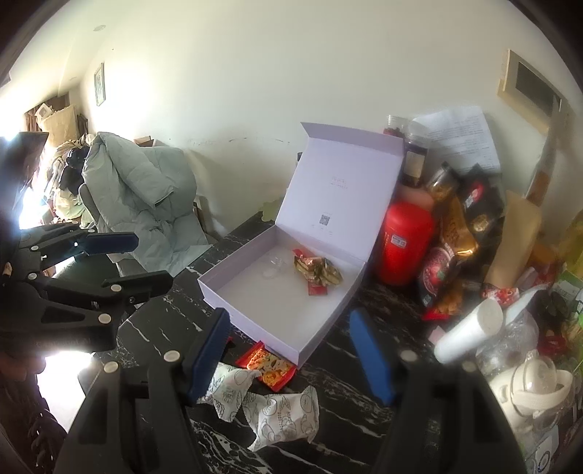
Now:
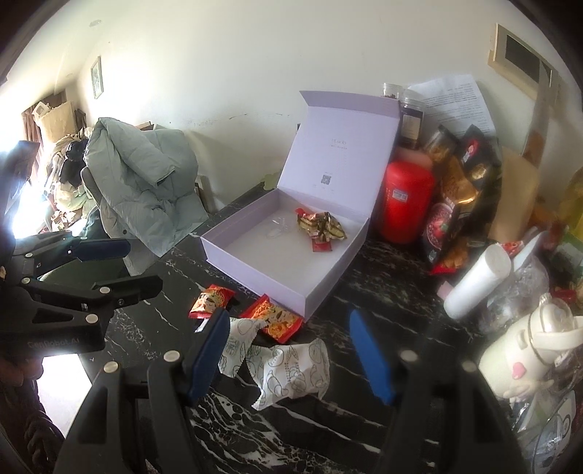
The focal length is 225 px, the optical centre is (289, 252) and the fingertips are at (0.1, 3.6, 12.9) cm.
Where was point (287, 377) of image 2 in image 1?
[279, 425]
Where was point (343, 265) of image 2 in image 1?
[337, 311]
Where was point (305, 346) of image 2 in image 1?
[297, 396]
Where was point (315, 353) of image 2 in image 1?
[306, 403]
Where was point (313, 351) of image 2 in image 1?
[304, 401]
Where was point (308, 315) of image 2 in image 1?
[301, 362]
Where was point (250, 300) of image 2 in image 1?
[246, 345]
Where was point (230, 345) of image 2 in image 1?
[228, 395]
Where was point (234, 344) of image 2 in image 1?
[231, 393]
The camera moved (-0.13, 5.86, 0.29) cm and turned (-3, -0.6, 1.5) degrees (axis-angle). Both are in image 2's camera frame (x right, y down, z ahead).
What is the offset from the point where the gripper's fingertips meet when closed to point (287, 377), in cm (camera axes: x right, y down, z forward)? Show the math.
Match in image 1: (279, 425)
Lens distortion: too large to triangulate
Estimated depth ≈ 21.0 cm
Right of the camera ≈ -0.2 cm
Down from the camera ≈ 13.1 cm
From the fingertips = (right, down, depth) − fingertips = (-0.2, 13.1, 21.0) − (0.1, 3.6, 12.9) = (-0.3, 9.5, 8.1) cm
Between the fingers? no
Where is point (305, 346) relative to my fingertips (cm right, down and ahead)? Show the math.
Match in image 1: (297, 396)
Lens distortion: too large to triangulate
Estimated depth ≈ 24.7 cm
Right of the camera ≈ 1.8 cm
Down from the camera ≈ 11.1 cm
From the fingertips = (right, down, depth) − fingertips = (1.8, 11.1, 24.7) − (0.1, 3.6, 12.9) = (1.7, 7.5, 11.8) cm
Between the fingers? no
